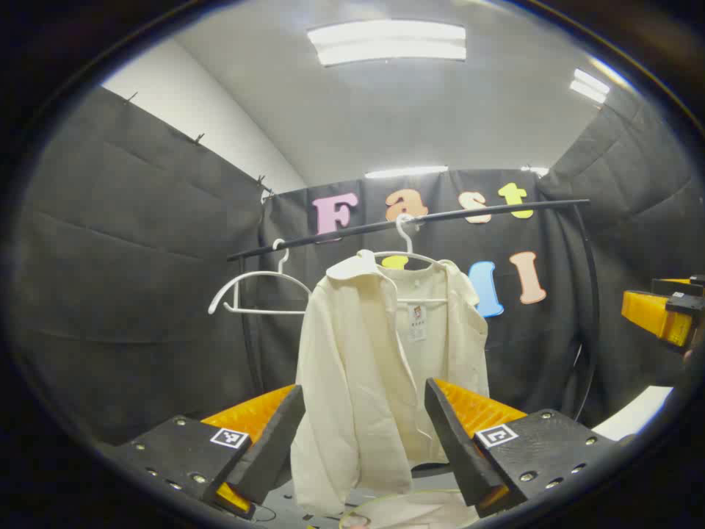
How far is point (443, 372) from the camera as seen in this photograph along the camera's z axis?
0.423 m

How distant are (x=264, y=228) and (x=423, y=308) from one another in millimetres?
1228

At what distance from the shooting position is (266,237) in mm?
1365

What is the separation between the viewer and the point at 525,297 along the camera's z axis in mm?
831

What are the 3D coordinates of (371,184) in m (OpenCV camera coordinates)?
(0.117, -0.565, 1.386)

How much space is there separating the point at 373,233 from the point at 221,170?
0.986 meters

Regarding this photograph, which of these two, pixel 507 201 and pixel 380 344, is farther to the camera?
pixel 507 201

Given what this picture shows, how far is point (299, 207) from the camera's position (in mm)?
1419

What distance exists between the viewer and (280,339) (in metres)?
1.049

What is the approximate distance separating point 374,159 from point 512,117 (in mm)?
1823

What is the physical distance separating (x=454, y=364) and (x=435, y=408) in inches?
14.82

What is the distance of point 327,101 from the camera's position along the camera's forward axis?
1.871m

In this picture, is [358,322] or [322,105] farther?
[322,105]

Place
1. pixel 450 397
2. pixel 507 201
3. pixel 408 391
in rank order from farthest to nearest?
1. pixel 507 201
2. pixel 408 391
3. pixel 450 397

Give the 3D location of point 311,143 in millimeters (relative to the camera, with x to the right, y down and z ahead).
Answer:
(-521, -1668, 2491)

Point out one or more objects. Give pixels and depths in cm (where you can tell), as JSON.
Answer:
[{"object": "cream shirt", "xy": [377, 367], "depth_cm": 34.4}, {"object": "empty white hanger", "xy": [252, 290]}, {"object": "black rail", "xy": [406, 220], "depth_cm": 48.3}]

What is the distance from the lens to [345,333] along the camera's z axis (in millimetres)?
348

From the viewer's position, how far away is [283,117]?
209.1 cm
